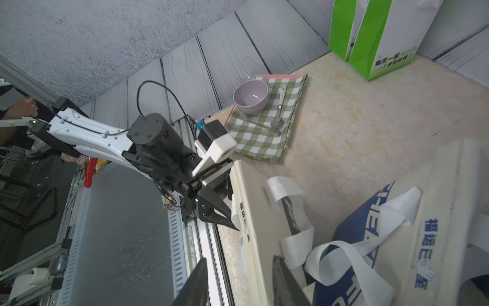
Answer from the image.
The sideways correction needed to align the end effector with the metal spoon @ [275, 123] is 10 centimetres right.
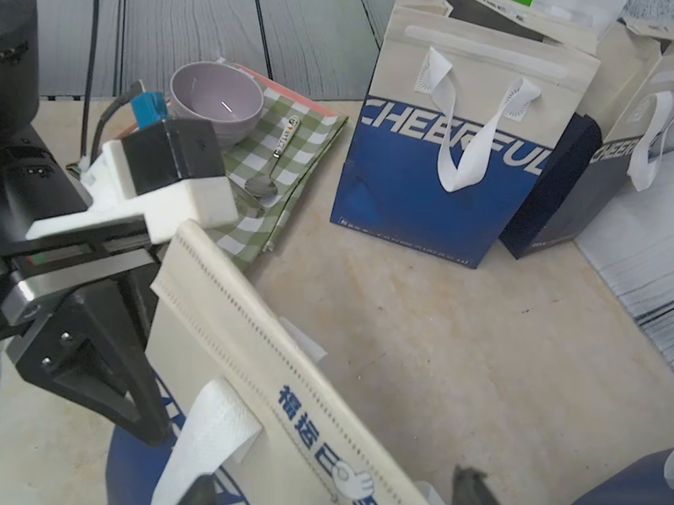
The sideways correction needed to align the end effector with the green checked cloth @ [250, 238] is 10 centimetres left.
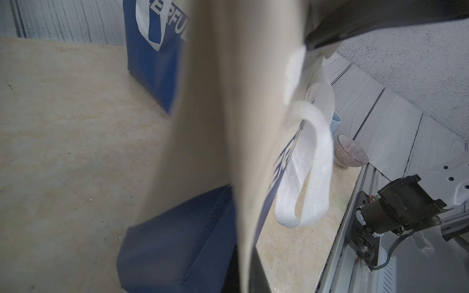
The sideways correction needed to align the end effector with the white handle @ [140, 14] is 17 centimetres left.
